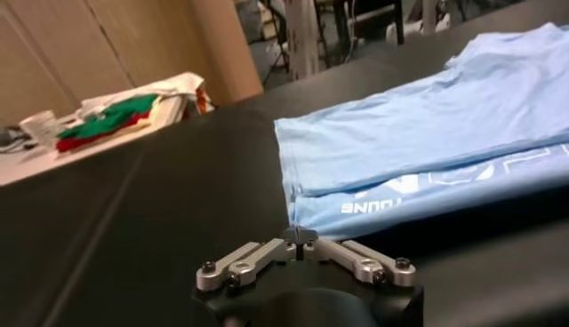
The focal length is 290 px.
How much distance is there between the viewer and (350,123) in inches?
15.92

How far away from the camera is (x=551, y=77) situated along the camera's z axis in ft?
1.181

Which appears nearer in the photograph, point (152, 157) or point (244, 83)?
point (152, 157)

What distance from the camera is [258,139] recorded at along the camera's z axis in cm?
48.1

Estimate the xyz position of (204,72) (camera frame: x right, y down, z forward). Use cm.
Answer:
(-51.1, -58.2, 183.9)

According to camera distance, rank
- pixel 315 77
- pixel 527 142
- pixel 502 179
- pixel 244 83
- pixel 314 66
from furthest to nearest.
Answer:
1. pixel 314 66
2. pixel 244 83
3. pixel 315 77
4. pixel 527 142
5. pixel 502 179

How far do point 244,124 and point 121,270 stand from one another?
31.2 cm

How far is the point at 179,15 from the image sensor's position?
5.431 ft

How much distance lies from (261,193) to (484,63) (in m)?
0.371

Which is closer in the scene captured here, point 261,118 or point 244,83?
point 261,118

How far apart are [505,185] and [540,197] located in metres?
0.046

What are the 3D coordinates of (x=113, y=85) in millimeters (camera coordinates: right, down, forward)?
(-977, -449, 1649)

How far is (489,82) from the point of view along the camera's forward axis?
1.297 ft

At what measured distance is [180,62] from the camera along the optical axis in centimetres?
173.4

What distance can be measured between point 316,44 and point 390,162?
2321 millimetres

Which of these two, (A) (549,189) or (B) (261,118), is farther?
(B) (261,118)

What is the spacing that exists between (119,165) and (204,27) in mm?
1392

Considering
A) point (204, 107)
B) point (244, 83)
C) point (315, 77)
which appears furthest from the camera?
point (244, 83)

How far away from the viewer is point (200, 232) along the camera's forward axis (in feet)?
1.105

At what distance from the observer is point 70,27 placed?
4.869ft

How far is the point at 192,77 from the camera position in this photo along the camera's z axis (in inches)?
44.39

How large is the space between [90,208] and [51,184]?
211mm

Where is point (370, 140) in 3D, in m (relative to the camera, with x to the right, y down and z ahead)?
(0.105, -0.029, 0.360)
